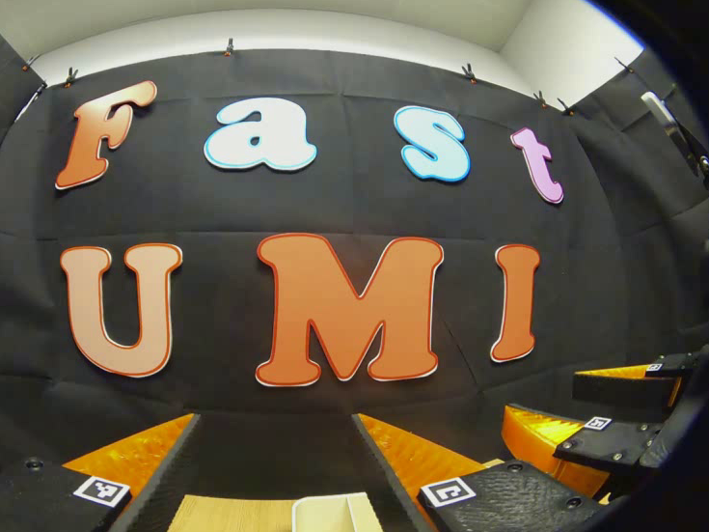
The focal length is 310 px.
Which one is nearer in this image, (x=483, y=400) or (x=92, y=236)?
(x=92, y=236)

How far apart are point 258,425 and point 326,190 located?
578mm

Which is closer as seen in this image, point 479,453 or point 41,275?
point 41,275

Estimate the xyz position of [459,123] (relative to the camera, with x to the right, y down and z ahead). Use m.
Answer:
(0.319, -0.440, 0.748)

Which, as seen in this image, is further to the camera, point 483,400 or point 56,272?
point 483,400

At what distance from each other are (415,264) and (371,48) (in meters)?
0.831

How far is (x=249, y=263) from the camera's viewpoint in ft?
1.865

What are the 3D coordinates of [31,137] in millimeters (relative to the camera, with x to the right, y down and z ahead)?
(-897, -463, 443)

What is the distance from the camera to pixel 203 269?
54.6 cm

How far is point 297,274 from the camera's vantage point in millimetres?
581

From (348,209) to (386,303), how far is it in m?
0.229

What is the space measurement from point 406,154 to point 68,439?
3.866 ft

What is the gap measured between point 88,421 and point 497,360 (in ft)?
3.360

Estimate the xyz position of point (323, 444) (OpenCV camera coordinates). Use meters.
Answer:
(-0.042, 0.445, 0.578)

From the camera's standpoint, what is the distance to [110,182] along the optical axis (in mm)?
516

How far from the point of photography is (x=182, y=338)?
519 mm

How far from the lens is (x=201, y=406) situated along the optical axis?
1.698 feet

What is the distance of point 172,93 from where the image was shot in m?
0.582

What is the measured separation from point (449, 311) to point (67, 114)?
122.9 centimetres

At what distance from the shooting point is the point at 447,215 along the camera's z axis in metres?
0.694

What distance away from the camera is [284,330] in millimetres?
564
